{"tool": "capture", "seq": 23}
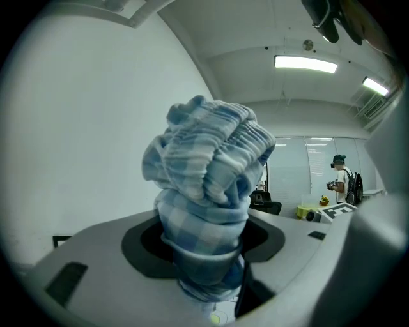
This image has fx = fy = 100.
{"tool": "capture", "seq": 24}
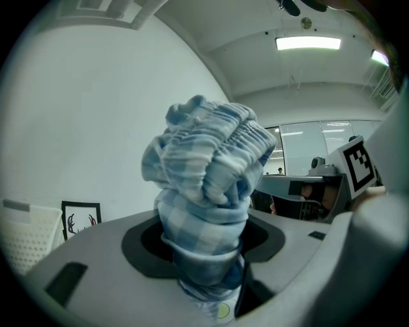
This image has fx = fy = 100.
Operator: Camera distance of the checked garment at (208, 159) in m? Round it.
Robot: 0.06 m.
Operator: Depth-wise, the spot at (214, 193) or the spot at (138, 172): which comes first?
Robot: The spot at (214, 193).
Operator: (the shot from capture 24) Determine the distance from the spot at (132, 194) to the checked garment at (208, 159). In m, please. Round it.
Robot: 0.46 m.
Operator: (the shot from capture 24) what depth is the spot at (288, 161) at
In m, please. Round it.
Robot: 1.90 m.
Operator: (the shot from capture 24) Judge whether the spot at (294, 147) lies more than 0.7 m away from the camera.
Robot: Yes.
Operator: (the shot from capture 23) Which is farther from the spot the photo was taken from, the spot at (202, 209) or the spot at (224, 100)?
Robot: The spot at (224, 100).
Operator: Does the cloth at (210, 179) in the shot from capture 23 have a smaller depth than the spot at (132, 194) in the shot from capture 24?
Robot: Yes.
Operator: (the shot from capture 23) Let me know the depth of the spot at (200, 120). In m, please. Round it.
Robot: 0.07 m.
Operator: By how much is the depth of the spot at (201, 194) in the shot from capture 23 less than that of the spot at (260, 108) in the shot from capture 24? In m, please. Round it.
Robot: 2.14 m.
